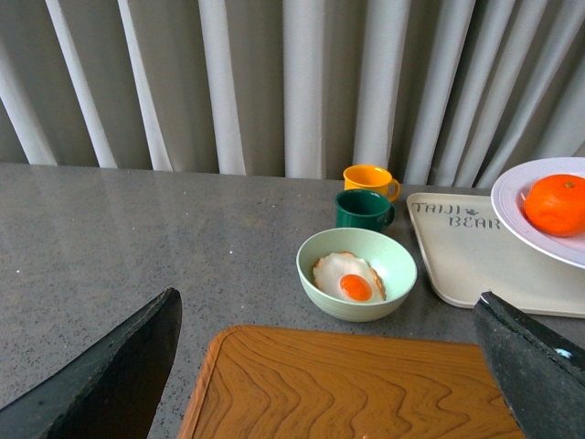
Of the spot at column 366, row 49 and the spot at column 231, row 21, the spot at column 366, row 49 is lower.
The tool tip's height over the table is 9.1 in.
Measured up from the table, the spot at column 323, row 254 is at 1.3 in.
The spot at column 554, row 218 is 3.5 in above the table.
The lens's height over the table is 12.0 in.
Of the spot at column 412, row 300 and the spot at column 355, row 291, the spot at column 355, row 291 is higher.
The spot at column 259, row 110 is 4.8 in above the table.
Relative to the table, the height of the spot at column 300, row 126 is 4.1 in.
